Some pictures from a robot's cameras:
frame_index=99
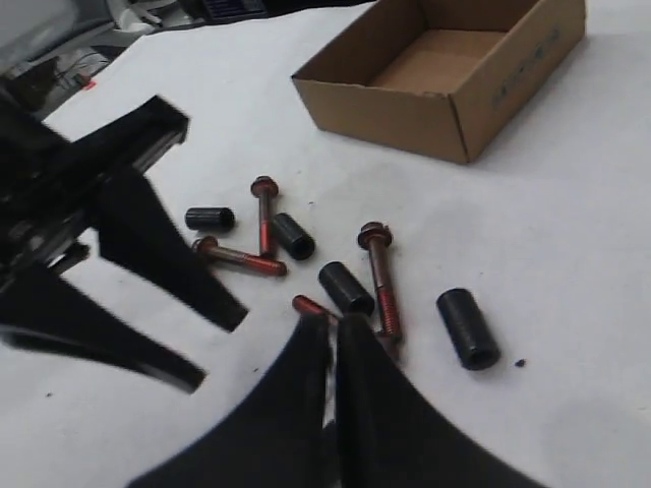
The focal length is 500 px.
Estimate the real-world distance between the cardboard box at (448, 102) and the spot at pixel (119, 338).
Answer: 21.8 centimetres
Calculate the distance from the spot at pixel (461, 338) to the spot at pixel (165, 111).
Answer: 16.0 centimetres
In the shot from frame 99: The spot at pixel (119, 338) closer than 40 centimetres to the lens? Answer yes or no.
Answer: Yes
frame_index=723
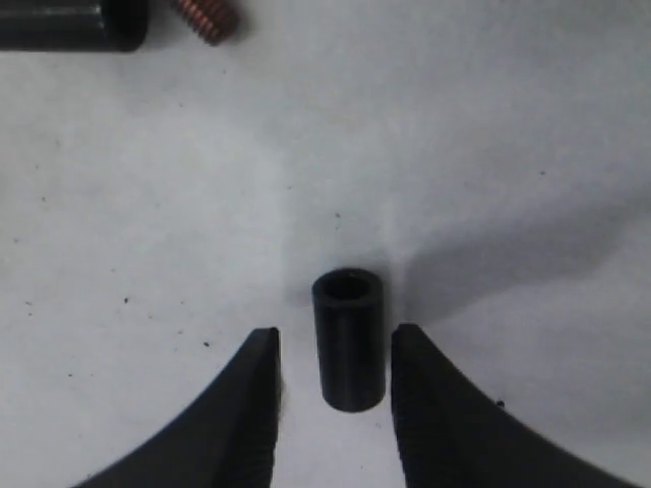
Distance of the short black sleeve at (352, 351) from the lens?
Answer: 12.4 centimetres
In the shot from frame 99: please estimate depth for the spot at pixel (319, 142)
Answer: 42.3 centimetres
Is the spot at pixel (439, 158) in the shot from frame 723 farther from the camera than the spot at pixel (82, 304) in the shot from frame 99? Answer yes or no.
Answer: No
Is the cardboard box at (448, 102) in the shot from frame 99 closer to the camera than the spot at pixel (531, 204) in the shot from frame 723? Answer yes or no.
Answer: No
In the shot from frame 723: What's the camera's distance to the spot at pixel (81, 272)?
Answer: 15.1 centimetres
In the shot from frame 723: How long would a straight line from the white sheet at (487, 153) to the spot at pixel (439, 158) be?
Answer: 1.1 centimetres
